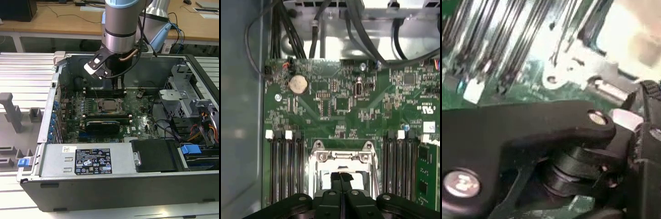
The camera is separated from the spot at pixel 570,147 by 105 millimeters.
The depth of the spot at pixel 568,21 exceeds that of the spot at pixel 628,107 by 26 millimeters.
Between the spot at pixel 510,141 and the spot at pixel 461,72, the one lying at greater depth is the spot at pixel 461,72.
The distance separating the spot at pixel 628,107 and the spot at pixel 461,72 is roughly 78 millimeters.
The spot at pixel 564,161 lies at roughly 106 millimeters from the camera.
As the crow flies, the spot at pixel 570,147 to the spot at pixel 568,21 is 90 millimeters.
The estimated depth of the spot at pixel 518,204 from the camera is 101 millimeters.
